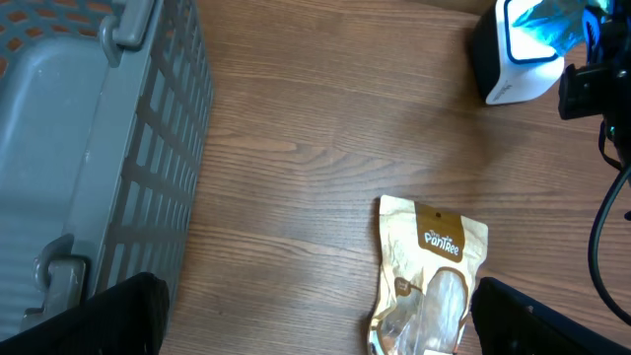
You point straight at the grey basket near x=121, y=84 after moving 98mm to the left and 44mm up.
The left/right displacement of the brown snack pouch relative to the tool tip is 137mm to the right.
